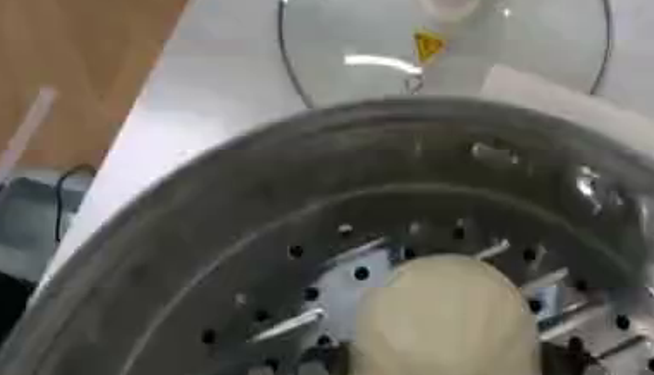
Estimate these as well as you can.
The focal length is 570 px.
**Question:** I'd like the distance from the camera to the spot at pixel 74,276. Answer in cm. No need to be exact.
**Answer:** 21 centimeters.

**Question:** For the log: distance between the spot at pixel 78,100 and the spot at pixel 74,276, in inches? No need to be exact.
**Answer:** 53 inches.

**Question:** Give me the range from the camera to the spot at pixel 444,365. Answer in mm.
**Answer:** 192 millimeters.

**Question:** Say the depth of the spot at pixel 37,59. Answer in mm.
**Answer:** 1502 millimeters.

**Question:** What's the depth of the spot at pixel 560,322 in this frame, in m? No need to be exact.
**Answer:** 0.24 meters.

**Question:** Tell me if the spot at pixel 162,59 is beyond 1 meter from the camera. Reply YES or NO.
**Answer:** NO.

